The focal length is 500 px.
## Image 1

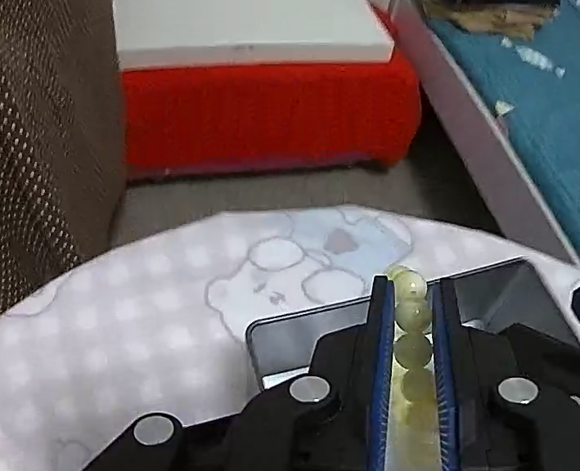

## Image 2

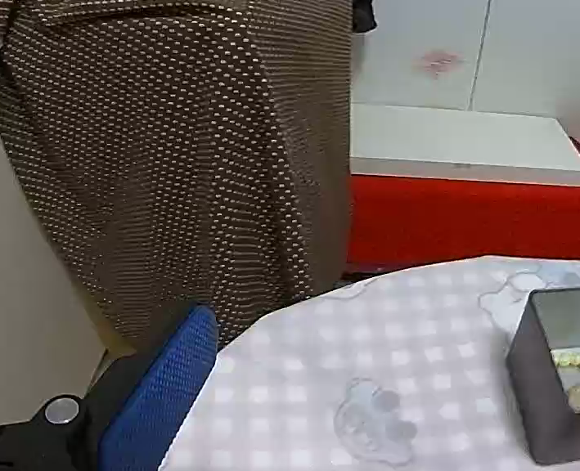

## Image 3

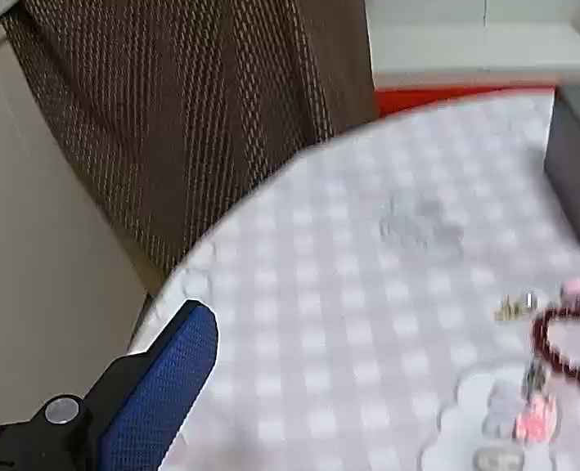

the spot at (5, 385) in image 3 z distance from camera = 67.0 cm
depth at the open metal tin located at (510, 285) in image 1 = 24.4 cm
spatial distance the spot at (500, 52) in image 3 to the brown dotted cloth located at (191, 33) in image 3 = 83.4 cm
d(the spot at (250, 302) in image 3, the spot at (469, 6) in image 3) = 128.7 cm
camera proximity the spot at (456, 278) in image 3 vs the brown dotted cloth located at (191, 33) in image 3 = the spot at (456, 278) in image 3
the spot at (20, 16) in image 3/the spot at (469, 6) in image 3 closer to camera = the spot at (20, 16) in image 3
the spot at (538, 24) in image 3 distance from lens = 121.9 cm
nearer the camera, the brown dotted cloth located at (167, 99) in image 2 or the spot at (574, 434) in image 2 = the spot at (574, 434) in image 2
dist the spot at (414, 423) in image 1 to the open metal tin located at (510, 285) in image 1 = 15.0 cm
